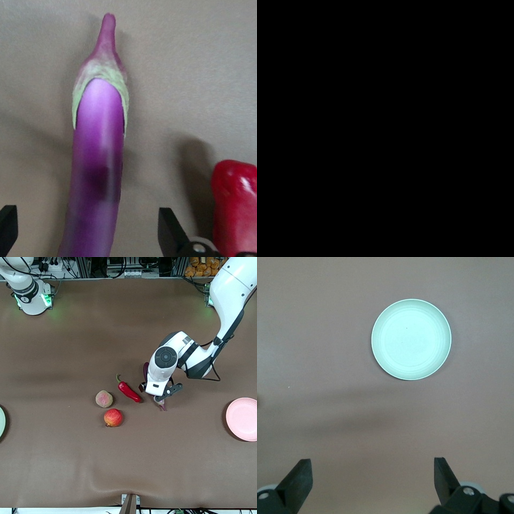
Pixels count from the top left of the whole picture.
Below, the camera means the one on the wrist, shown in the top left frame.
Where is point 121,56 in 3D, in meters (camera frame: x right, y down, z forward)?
(-0.005, -0.050, 0.169)

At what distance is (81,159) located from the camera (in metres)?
0.145

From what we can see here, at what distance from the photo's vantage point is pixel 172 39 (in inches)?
6.62

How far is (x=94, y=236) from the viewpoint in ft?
0.503

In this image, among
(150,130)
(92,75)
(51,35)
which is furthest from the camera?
(150,130)

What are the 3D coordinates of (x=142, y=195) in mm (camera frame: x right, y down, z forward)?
(11, 54, 195)

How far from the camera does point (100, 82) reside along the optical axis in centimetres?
13.7

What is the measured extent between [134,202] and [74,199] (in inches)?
2.36

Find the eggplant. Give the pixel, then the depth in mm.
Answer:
[96, 177], 145 mm

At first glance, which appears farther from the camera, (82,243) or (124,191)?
(124,191)

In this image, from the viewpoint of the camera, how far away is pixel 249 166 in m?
0.155

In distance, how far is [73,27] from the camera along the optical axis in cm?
16.2

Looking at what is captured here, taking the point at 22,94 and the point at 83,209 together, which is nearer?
the point at 83,209

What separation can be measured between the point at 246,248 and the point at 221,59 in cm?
13.0

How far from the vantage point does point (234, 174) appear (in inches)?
6.09

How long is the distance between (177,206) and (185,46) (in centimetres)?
12.3

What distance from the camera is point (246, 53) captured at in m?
0.174

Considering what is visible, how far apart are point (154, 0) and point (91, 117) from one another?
8.9 cm
